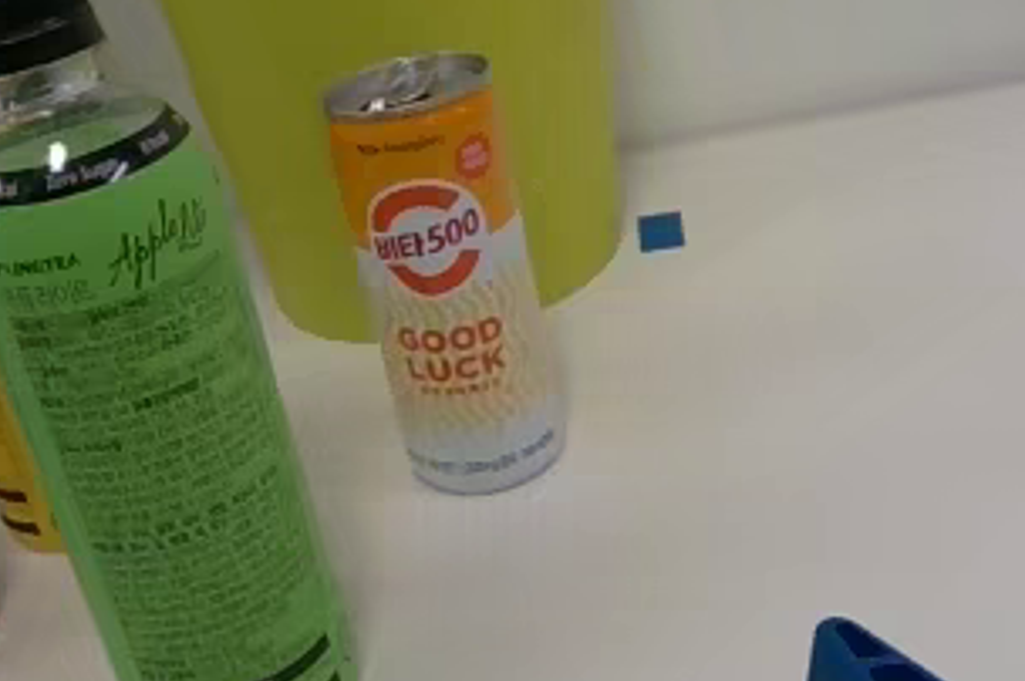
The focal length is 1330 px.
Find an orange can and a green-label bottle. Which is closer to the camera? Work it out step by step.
Orange can: pixel (423, 170), depth ≈ 38.0 cm
Green-label bottle: pixel (109, 274), depth ≈ 28.1 cm
Compare the depths: 28.1 < 38.0
Closer: green-label bottle
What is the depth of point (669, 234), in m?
0.574
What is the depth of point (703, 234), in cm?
56.6
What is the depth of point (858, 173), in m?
0.582
